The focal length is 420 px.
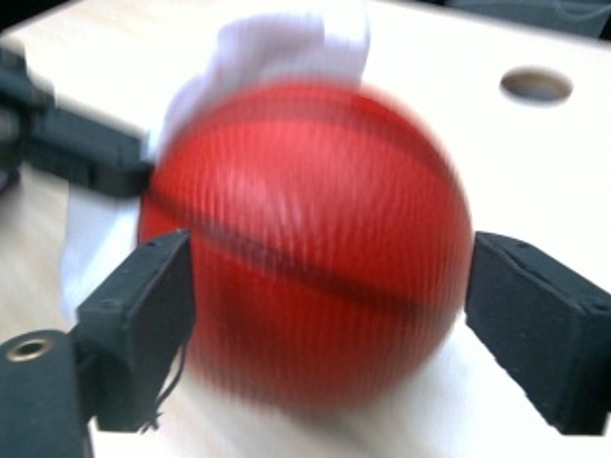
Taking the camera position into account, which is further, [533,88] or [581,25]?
[581,25]

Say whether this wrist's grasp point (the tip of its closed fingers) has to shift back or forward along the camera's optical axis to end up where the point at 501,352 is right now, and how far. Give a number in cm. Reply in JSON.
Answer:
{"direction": "back", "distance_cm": 2.6}

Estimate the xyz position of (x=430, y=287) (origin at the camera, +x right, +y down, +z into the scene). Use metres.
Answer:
(0.038, 0.018, 0.127)

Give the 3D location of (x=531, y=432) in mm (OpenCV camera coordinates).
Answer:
(93, 84, 172)

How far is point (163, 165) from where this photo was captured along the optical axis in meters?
0.143

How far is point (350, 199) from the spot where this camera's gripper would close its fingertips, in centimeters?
1.8

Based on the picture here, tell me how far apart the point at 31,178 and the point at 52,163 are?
20.7 centimetres

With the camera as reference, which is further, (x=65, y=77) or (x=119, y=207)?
(x=65, y=77)

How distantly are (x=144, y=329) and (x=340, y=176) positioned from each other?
7.4 cm

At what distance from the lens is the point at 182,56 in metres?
0.408

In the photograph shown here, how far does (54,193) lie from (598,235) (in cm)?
35.0

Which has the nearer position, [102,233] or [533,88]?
[102,233]

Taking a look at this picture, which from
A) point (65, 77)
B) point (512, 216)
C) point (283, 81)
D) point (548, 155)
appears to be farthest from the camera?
point (65, 77)

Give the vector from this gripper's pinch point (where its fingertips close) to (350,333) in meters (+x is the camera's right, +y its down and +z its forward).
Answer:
(0.007, 0.023, 0.007)

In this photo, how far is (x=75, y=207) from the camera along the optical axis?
169mm

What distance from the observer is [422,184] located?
0.129 metres

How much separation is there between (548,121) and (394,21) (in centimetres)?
19.3

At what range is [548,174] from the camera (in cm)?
26.3

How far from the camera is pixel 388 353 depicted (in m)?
0.126

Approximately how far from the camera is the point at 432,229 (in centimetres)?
12.7

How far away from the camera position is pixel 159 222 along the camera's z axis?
13.6 centimetres

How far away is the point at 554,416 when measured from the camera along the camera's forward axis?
70 mm

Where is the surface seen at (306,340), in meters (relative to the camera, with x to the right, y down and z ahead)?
(0.000, 0.032, 0.120)

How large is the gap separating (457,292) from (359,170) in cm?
4.9

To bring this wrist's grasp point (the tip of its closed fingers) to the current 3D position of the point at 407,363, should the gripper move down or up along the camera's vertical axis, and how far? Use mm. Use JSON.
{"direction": "down", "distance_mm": 36}

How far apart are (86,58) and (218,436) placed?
0.413 meters

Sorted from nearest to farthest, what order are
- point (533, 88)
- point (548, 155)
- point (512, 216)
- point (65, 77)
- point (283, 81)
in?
point (283, 81), point (512, 216), point (548, 155), point (533, 88), point (65, 77)
